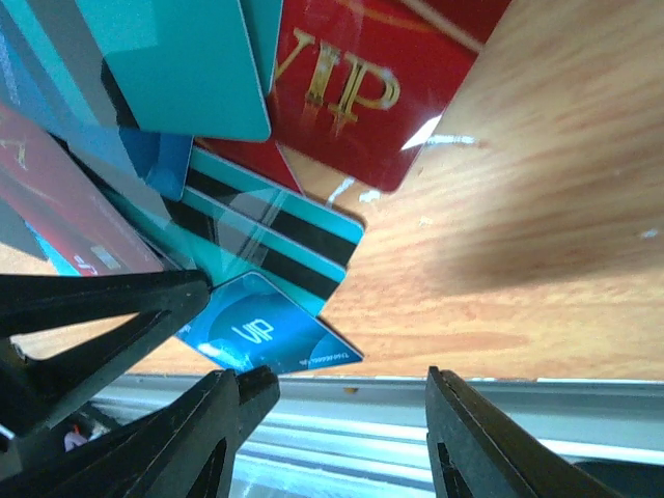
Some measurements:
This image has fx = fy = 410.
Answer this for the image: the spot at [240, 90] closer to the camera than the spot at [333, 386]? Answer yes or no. Yes
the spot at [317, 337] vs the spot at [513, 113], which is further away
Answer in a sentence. In this photo, of the spot at [317, 337] and the spot at [513, 113], the more distant one is the spot at [317, 337].
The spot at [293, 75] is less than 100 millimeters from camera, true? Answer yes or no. Yes
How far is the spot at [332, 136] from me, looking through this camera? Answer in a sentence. The spot at [332, 136] sits 84 millimeters from the camera.
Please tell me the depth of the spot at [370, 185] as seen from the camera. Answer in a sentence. The estimated depth of the spot at [370, 185] from the camera is 90 millimeters.
